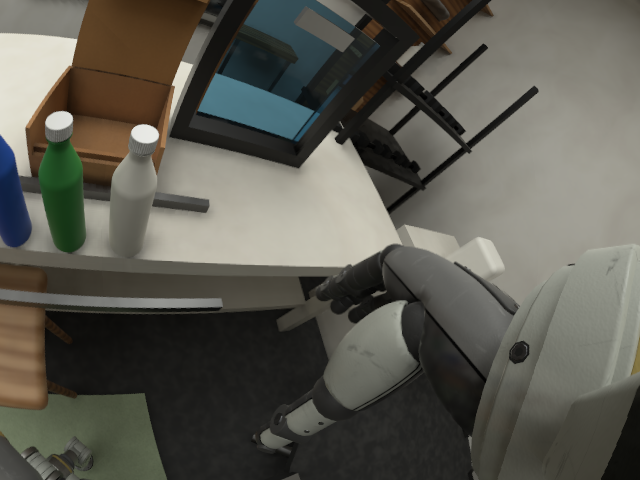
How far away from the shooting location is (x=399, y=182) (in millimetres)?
1989

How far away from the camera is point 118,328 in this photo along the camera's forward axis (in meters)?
0.839

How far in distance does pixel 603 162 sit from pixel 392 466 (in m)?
1.822

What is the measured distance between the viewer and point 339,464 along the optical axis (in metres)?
0.745

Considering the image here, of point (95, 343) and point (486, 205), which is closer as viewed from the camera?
point (95, 343)

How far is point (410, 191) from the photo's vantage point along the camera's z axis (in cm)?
155.9

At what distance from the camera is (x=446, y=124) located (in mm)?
1101

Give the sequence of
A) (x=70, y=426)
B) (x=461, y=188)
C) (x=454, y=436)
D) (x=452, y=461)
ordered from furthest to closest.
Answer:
(x=461, y=188) → (x=454, y=436) → (x=452, y=461) → (x=70, y=426)

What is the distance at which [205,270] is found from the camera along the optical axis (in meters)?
0.473

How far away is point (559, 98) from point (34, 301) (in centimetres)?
219.1

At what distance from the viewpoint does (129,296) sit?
0.722 m

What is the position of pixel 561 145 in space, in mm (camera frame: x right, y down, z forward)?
(1371, -537, 1094)

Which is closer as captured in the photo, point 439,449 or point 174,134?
point 174,134

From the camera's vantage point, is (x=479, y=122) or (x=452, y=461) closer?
(x=452, y=461)

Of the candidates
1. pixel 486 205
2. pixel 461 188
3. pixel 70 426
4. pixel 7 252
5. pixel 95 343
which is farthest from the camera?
pixel 461 188

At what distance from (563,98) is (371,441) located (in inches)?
80.73

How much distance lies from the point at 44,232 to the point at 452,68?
7.634ft

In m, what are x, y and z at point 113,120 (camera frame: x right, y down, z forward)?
(-0.444, -0.257, 0.444)

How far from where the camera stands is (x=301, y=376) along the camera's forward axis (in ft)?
4.025

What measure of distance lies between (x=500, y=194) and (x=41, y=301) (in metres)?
1.894

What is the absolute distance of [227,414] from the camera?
924 millimetres

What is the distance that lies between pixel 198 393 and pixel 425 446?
3.426 feet

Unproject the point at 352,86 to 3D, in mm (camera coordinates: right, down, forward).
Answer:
(76, -359, 581)
